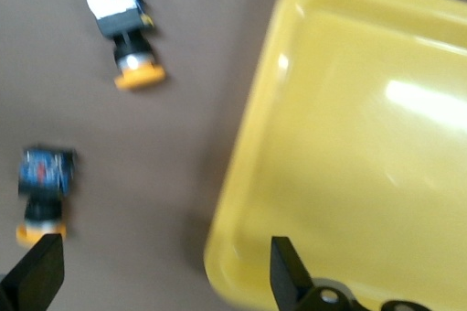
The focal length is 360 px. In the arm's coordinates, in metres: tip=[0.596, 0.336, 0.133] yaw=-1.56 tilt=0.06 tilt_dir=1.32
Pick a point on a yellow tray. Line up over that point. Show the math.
Yellow tray: at (356, 163)
Going straight down, the gripper lands at: (188, 169)
Offset right in the picture: about 0.139 m
Offset up in the picture: about 0.004 m
Picture right, in the arm's axes = (cos(yaw), sin(yaw)) = (cos(-1.56), sin(-1.56)) = (0.011, -1.000)
Picture up, in the arm's axes = (-sin(yaw), cos(yaw)) = (1.000, 0.011)
Move = offset right * picture right + offset up * picture up = 0.139 * (0.011, -1.000) + 0.004 * (1.000, 0.011) = (0.006, -0.139) m
Target = tip + move = (0.596, 0.336) + (0.006, -0.139) = (0.602, 0.197) m
Length of the move = sqrt(0.006^2 + (-0.139)^2) = 0.139 m
Lined up already (within 0.02 m)? 0.139 >= 0.02, so no
